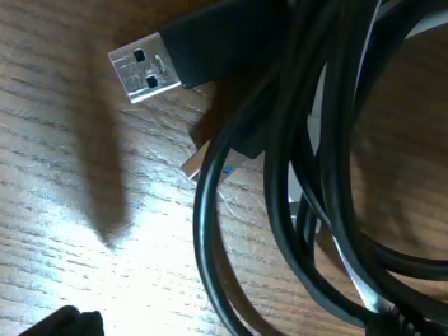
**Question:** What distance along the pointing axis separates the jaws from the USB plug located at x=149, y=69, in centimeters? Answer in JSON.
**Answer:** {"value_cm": 2.4}

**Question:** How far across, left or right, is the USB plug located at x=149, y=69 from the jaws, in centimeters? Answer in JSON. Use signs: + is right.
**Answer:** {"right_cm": -1.9}

